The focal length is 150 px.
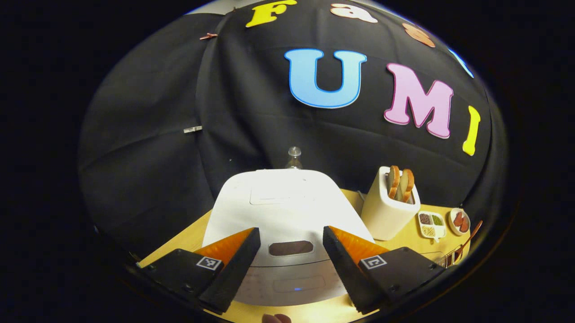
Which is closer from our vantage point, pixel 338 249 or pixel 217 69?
pixel 338 249

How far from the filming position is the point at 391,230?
249 mm

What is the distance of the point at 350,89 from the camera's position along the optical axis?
43.4cm

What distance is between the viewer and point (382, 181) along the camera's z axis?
0.329 m

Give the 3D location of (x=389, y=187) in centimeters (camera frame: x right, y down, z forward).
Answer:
(25.1, 6.7, 28.6)

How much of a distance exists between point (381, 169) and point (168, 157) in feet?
3.062

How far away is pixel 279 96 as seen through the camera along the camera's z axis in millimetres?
541

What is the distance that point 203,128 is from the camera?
2.262 feet

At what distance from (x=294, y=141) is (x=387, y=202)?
1.516 feet

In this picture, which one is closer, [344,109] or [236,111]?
[344,109]

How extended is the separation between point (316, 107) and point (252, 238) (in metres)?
0.537

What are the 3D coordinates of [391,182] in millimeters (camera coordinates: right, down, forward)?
(256, 52, 286)

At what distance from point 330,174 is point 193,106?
82.7cm

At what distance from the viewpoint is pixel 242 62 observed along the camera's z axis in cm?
49.1

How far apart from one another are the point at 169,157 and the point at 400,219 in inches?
37.30

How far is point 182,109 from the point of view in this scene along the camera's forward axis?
55.1 cm

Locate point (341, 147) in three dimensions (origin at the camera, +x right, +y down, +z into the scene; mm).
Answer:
(218, -77, 557)

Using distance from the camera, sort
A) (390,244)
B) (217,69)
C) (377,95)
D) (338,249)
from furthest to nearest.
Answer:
(217,69)
(377,95)
(390,244)
(338,249)

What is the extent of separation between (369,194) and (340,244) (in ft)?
1.302

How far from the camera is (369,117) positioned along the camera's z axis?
456mm

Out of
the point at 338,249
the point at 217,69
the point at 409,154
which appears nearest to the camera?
the point at 338,249

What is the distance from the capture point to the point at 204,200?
824 millimetres
